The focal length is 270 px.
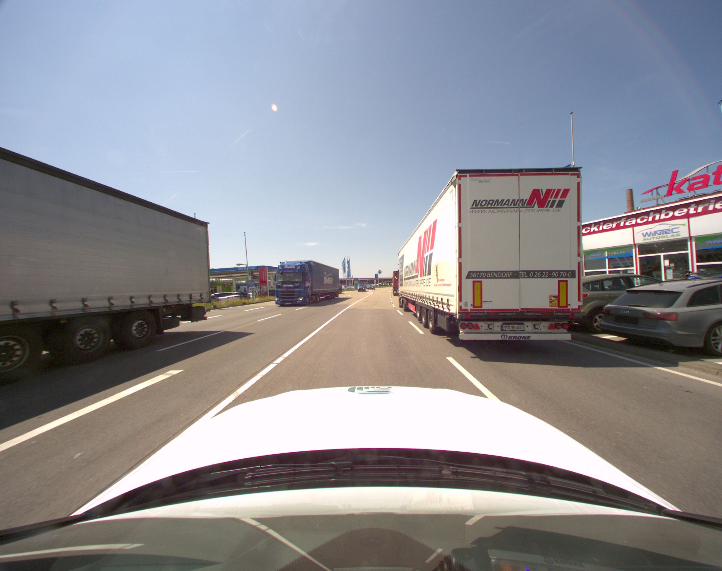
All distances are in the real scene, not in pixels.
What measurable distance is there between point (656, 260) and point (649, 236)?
6.31 m

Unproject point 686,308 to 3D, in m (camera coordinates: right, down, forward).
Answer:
(6.64, 0.47, 5.36)

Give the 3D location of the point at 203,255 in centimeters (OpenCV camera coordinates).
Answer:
(-573, -110, 1002)

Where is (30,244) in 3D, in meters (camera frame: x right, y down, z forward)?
(-5.99, -0.74, 5.03)

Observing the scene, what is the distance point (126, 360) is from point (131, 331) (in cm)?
136

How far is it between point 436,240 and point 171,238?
7.98m

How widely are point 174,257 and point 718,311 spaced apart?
44.3ft

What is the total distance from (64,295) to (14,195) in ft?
6.27

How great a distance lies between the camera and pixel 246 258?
30495 mm

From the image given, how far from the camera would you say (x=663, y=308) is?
5.52 meters

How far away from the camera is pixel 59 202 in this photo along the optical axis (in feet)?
18.0

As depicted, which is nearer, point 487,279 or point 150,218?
point 487,279

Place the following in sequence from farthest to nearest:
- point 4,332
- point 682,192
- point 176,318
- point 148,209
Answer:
1. point 682,192
2. point 176,318
3. point 148,209
4. point 4,332

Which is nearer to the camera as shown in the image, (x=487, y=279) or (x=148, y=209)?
(x=487, y=279)

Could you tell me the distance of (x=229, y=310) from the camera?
1990 centimetres

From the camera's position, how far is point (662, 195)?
17819 mm

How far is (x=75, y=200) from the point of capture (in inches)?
230

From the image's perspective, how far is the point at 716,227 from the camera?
1207 centimetres

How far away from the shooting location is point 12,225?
15.7 ft

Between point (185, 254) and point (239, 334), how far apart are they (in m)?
3.14

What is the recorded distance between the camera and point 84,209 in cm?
595

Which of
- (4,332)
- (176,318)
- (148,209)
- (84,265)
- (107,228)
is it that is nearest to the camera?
(4,332)

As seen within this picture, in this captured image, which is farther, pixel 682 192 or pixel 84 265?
pixel 682 192
